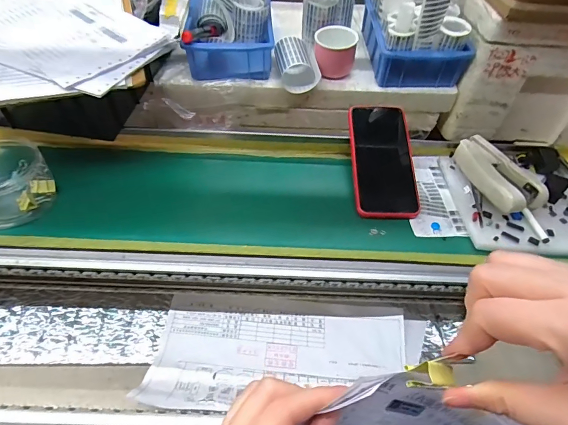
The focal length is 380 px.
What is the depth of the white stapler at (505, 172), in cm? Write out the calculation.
Opposite edges: (460, 142), (541, 207)
Real size ≈ 12.8 cm
Apparent size = √((541 − 460)² + (207 − 142)²) = 104 px
Depth = focal length × real size / apparent size = 380 × 12.8 / 104 = 46.8 cm
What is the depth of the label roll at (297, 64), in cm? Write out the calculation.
Opposite edges: (287, 36), (305, 92)
Real size ≈ 8.9 cm
Apparent size = √((305 − 287)² + (92 − 36)²) = 59 px
Depth = focal length × real size / apparent size = 380 × 8.9 / 59 = 57.3 cm
